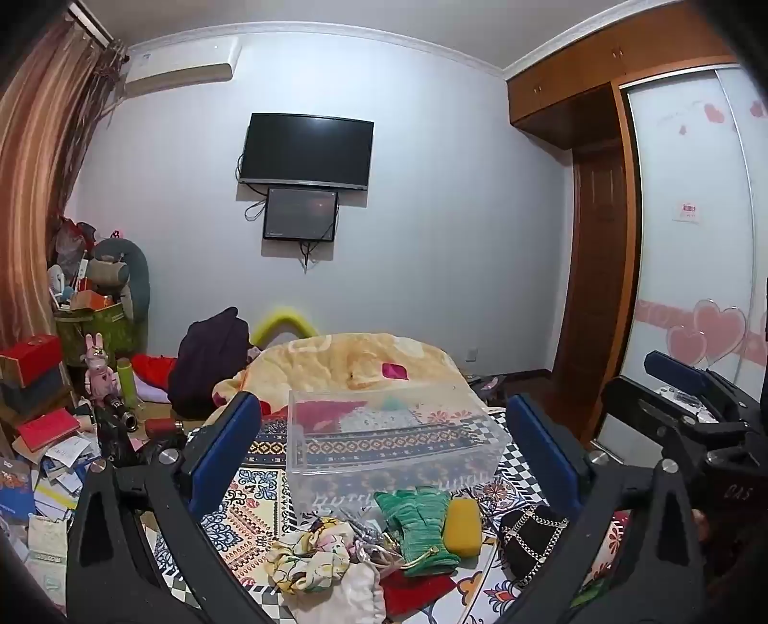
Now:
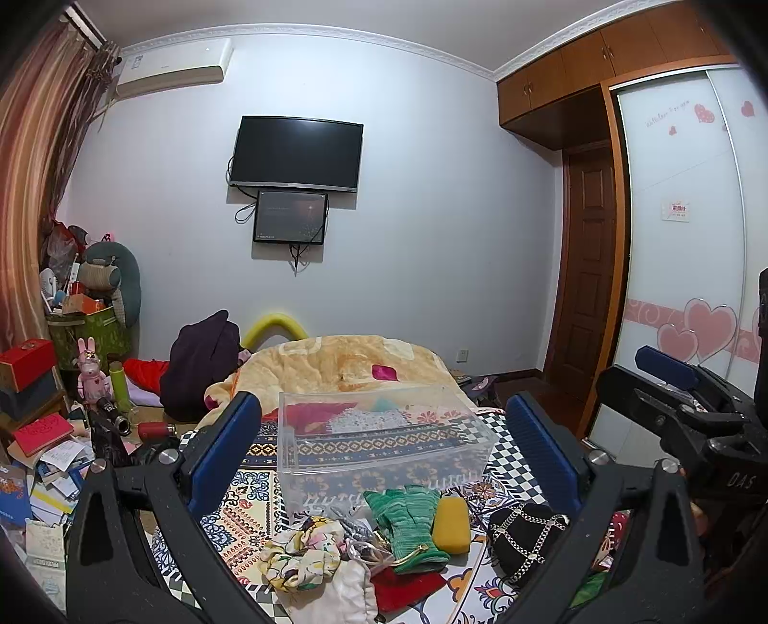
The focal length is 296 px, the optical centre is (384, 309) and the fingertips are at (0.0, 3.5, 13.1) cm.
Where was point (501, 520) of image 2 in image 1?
[512, 522]
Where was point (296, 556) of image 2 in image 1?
[304, 557]
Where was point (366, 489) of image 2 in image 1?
[375, 490]
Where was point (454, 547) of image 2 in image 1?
[464, 550]
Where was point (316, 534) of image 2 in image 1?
[325, 536]
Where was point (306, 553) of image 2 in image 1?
[315, 555]
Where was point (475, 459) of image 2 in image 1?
[486, 460]
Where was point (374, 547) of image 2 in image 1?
[383, 550]
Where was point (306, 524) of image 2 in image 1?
[314, 525]
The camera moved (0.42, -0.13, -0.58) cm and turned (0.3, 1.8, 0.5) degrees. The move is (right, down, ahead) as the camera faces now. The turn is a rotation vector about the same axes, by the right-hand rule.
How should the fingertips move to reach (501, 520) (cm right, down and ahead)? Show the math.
Match in image 1: (512, 522)
Lens distortion: too large to triangulate
Depth ≈ 24.0 cm
Right of the camera ≈ 12.6 cm
Down from the camera ≈ 22.6 cm
From the fingertips = (right, down, depth) − fingertips = (12.6, 22.6, 24.0) − (0.0, 3.5, 13.1) = (12.6, 19.1, 10.9) cm
Is that point where the fingertips would close? no
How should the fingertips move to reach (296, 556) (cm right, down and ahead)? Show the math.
Match in image 1: (304, 557)
Lens distortion: too large to triangulate
Depth ≈ 18.6 cm
Right of the camera ≈ -7.8 cm
Down from the camera ≈ 22.0 cm
From the fingertips = (right, down, depth) − fingertips = (-7.8, 22.0, 18.6) − (0.0, 3.5, 13.1) = (-7.8, 18.5, 5.5) cm
Is that point where the fingertips would close? no
